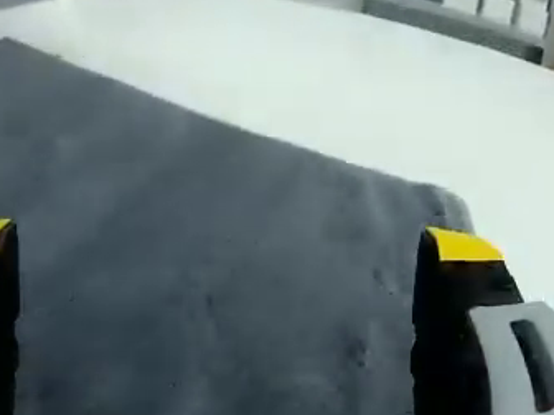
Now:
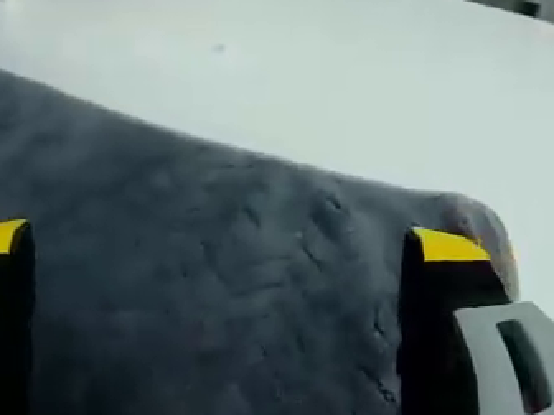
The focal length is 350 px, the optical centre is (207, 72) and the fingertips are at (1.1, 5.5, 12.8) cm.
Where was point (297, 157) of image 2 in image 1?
[316, 148]
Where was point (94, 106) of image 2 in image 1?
[152, 96]
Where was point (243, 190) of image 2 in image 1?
[268, 177]
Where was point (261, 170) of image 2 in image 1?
[289, 159]
